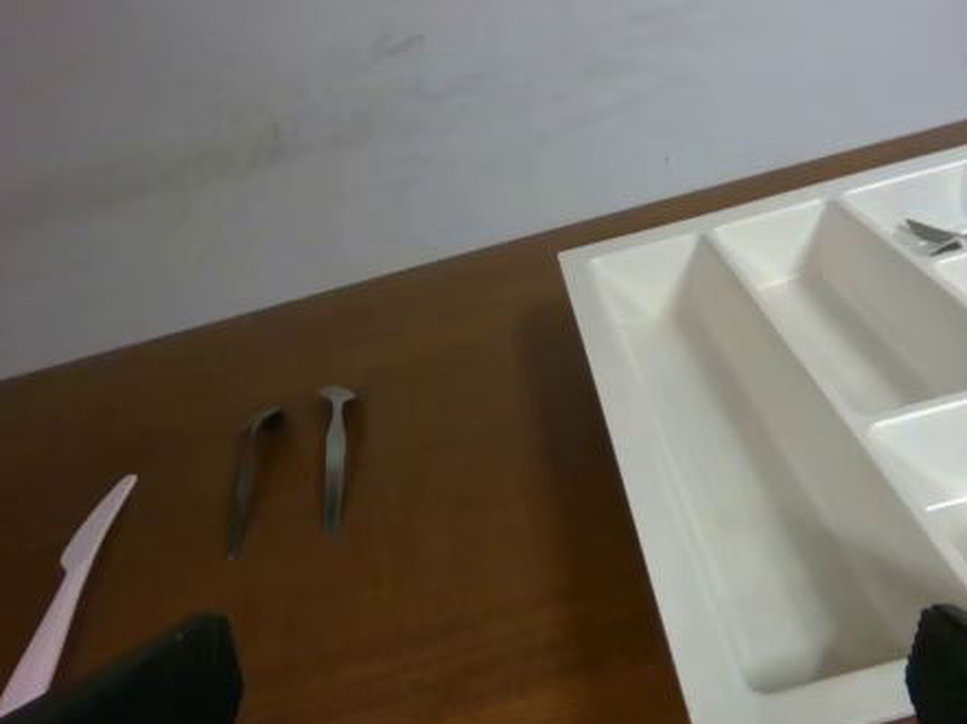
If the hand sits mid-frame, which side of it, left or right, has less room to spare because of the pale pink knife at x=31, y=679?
left

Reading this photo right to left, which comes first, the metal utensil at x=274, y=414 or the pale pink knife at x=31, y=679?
the metal utensil

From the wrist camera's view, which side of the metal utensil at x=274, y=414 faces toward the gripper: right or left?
right

